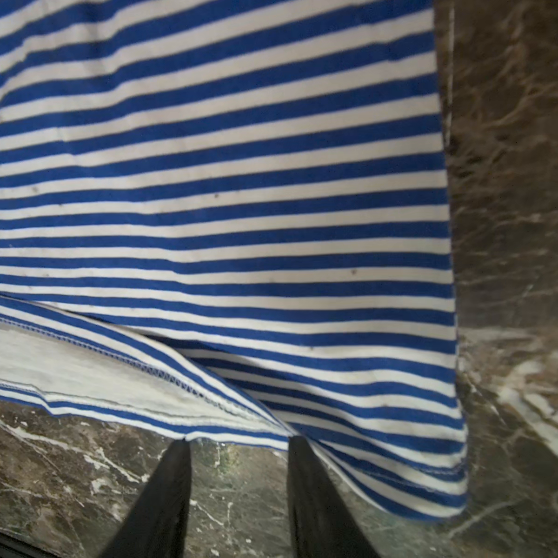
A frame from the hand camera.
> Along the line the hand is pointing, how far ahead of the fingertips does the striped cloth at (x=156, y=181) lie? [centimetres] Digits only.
5.9
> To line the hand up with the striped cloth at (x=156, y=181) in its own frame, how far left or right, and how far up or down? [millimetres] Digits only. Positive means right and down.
(-32, -65)
